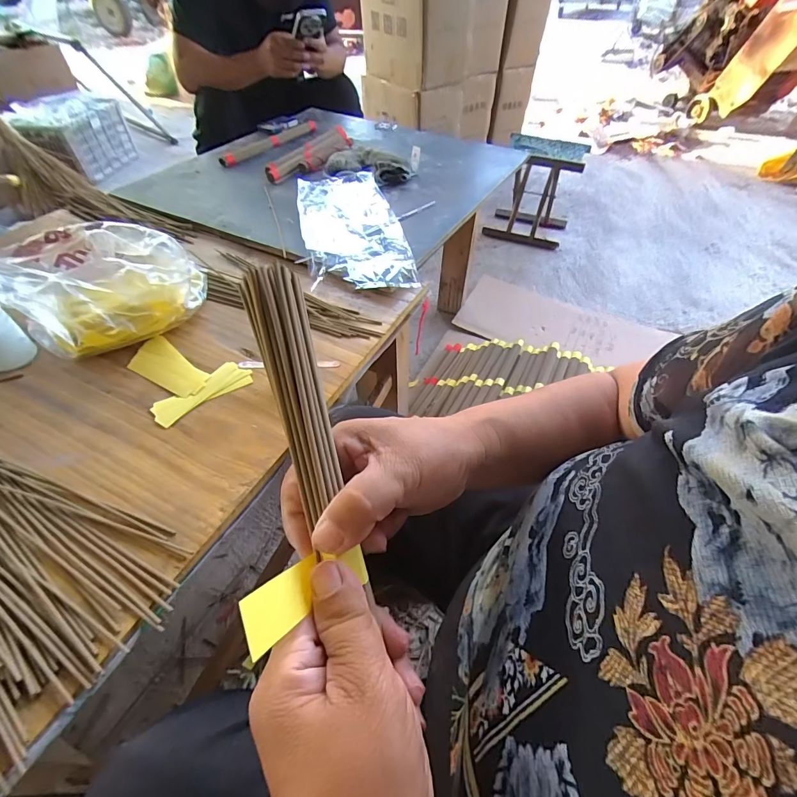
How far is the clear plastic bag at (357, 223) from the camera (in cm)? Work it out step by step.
Endpoints: (297, 179), (419, 284)
Physical size ≈ 29.2 cm
Size in the image = √((419 − 297)² + (284 − 179)²) = 161 px
Focal length ≈ 390 px
Depth = focal length × physical size / size in the image = 390 × 29.2 / 161 = 70.7 cm
